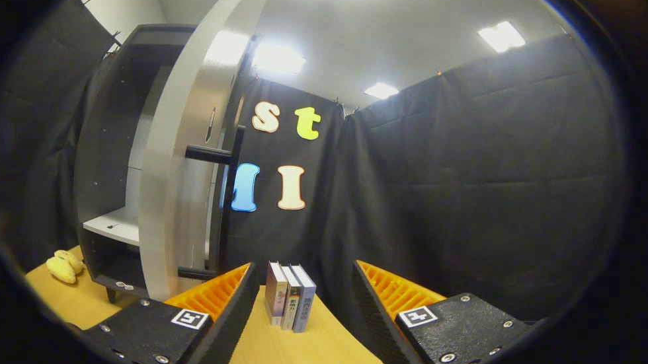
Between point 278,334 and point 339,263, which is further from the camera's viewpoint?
point 339,263

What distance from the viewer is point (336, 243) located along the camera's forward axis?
3.892 ft

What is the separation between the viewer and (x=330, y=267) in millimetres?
1161

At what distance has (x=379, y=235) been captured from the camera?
947mm

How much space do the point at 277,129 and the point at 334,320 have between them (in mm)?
1175

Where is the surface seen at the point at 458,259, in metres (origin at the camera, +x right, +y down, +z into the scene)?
(0.469, 0.309, 0.600)

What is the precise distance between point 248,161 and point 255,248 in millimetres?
555

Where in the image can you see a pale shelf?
(113, 224)

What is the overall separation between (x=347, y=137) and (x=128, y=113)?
1.218 m

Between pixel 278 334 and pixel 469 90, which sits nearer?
pixel 278 334

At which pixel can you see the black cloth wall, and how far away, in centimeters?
(461, 191), 66.2 centimeters

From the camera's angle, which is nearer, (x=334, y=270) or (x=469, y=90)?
(x=469, y=90)

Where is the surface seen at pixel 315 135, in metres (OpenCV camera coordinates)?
(-0.051, -0.345, 1.380)

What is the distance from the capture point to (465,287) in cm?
53.4

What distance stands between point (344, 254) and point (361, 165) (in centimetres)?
55.0

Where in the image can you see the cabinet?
(110, 159)

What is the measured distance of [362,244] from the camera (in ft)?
3.357

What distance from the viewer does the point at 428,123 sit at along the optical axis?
854 mm

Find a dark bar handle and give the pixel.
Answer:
(230, 178)

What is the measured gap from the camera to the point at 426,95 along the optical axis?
34.85 inches

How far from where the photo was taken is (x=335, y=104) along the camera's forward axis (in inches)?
58.75
